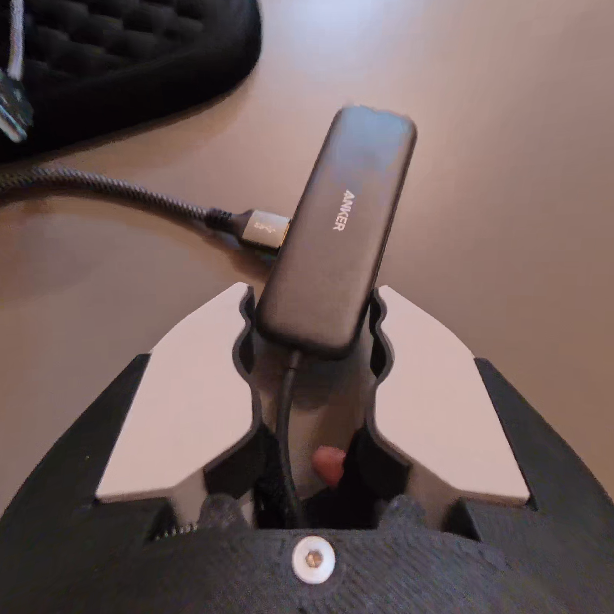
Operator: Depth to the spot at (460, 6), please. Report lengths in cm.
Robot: The depth is 20.4 centimeters.
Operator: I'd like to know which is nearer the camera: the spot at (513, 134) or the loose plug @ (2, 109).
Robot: The loose plug @ (2, 109) is closest.
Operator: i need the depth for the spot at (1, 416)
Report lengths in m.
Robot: Somewhere near 0.139 meters.
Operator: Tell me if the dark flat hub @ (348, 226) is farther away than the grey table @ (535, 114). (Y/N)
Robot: N.
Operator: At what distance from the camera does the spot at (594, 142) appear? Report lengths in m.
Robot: Around 0.195 meters.
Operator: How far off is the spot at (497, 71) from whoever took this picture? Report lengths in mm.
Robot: It's 198 millimeters away.
